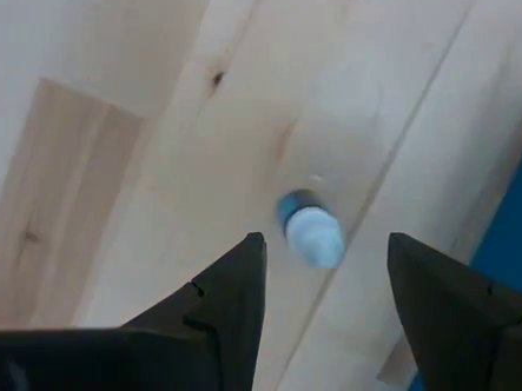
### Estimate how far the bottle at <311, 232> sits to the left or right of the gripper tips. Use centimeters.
Left by 0.3 centimetres

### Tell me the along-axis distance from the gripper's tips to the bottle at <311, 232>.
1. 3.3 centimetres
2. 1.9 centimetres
2

